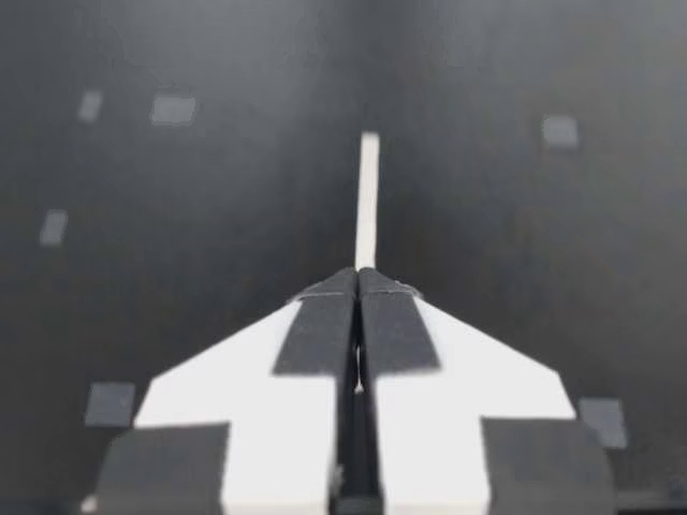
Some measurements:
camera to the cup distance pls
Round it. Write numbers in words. No cup visible.
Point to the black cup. Not visible.
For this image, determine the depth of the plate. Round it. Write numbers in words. No plate in this image.
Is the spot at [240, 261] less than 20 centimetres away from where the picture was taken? No.
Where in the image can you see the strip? [367, 197]
